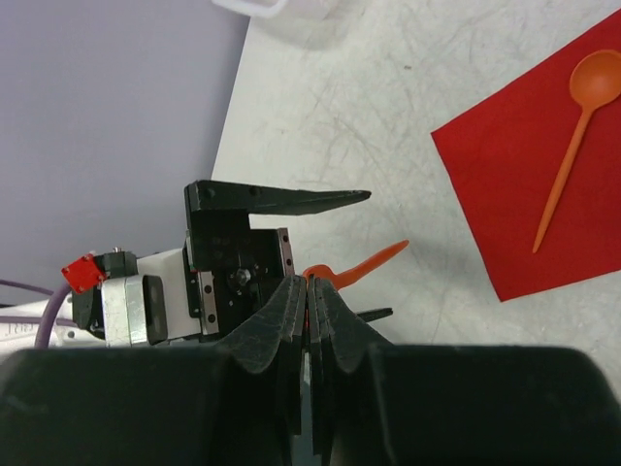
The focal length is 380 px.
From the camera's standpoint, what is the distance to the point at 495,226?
37.8 cm

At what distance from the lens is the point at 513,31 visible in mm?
379

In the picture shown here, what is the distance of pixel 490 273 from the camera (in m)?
0.379

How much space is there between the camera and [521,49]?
0.373 m

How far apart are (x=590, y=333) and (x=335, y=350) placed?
0.344 meters

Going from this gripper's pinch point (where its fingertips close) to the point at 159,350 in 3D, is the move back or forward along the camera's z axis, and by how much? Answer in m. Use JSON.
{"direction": "back", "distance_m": 0.116}

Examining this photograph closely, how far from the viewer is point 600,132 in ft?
1.056

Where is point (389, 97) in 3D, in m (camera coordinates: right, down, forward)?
(0.102, -0.169, 0.481)

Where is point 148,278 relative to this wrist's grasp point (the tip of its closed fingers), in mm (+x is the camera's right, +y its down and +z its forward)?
(-91, 9, 75)

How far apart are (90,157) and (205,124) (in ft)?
0.721

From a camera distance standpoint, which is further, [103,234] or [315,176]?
[103,234]

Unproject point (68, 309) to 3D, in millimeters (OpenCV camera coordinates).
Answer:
(-237, 76, 373)

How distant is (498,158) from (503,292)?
0.436 feet

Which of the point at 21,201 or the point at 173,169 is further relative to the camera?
the point at 173,169

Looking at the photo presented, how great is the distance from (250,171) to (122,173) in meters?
0.237

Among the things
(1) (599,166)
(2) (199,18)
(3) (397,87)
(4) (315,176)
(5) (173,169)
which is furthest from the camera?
(5) (173,169)

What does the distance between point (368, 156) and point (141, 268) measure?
34.1cm

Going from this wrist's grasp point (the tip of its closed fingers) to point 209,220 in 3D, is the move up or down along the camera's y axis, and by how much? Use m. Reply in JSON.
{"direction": "up", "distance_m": 0.026}

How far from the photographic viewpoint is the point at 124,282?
0.695 ft

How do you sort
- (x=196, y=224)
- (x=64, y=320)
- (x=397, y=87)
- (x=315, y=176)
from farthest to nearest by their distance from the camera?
(x=315, y=176), (x=397, y=87), (x=64, y=320), (x=196, y=224)

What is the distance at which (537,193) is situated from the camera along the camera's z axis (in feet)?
1.159

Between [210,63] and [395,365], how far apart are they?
79.4cm

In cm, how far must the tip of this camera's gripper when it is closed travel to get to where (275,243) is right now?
16.9

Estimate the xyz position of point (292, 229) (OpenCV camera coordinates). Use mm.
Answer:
(-25, -3, 595)

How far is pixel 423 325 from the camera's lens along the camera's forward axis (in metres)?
0.428

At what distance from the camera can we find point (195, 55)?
70.4 cm

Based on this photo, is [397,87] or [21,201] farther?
[21,201]
